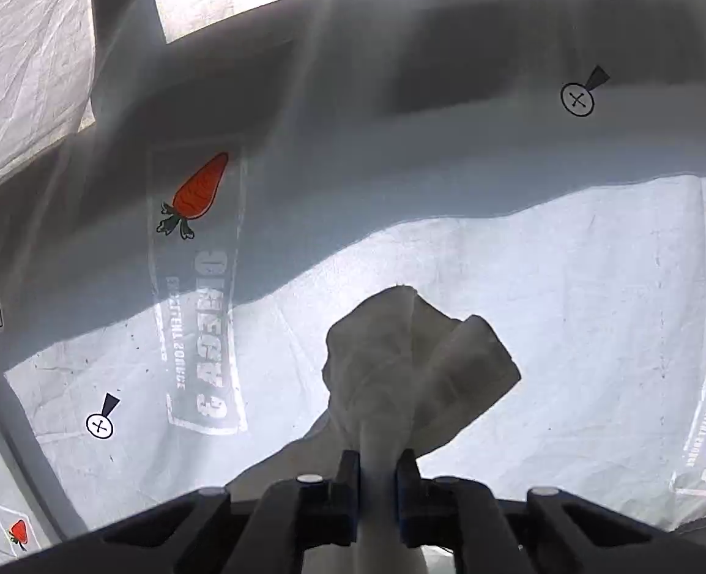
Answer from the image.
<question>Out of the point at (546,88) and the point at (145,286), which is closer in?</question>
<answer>the point at (546,88)</answer>
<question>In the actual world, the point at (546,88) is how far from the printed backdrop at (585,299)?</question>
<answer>around 0.165 m</answer>
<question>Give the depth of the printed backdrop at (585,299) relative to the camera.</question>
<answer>around 0.326 m</answer>
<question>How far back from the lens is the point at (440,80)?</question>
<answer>around 0.292 m</answer>
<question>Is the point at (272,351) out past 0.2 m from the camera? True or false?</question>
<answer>true</answer>
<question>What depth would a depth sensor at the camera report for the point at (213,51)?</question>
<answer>around 0.299 m</answer>
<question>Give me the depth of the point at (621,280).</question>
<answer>around 0.319 m</answer>
